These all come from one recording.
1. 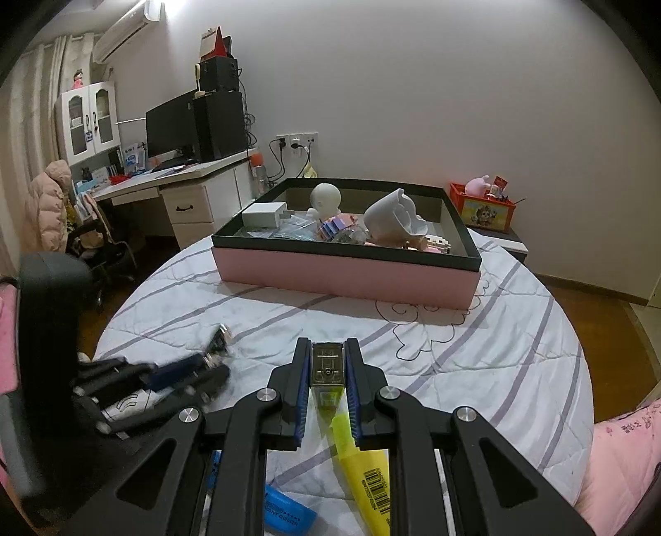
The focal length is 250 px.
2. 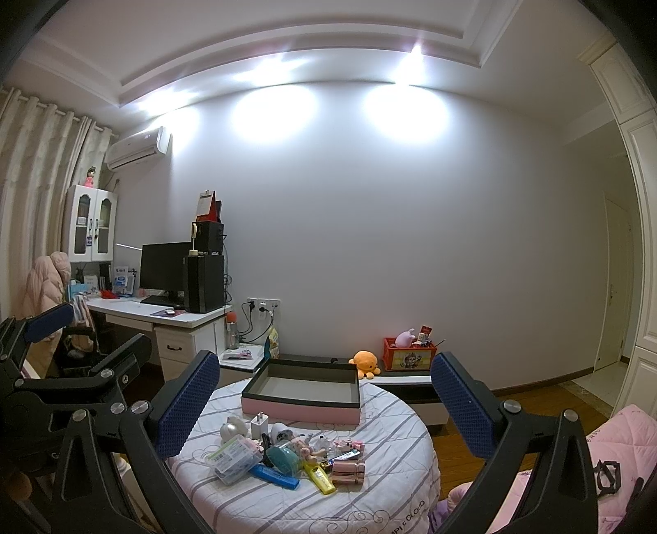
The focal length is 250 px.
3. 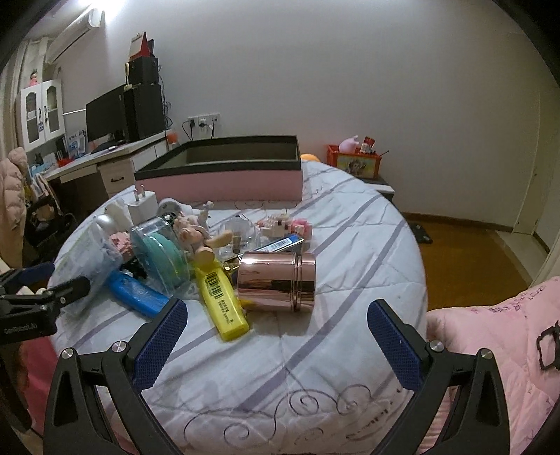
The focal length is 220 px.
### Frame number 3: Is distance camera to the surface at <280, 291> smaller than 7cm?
No.

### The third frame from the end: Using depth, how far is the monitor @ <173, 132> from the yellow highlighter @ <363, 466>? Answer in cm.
About 176.1cm.

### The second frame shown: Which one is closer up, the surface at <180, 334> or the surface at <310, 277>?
The surface at <180, 334>.

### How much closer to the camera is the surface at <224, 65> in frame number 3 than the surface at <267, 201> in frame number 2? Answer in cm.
66.6cm.

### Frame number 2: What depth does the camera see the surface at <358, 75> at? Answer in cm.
About 149.7cm.

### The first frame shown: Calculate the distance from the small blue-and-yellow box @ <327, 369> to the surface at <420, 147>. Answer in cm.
About 135.1cm.

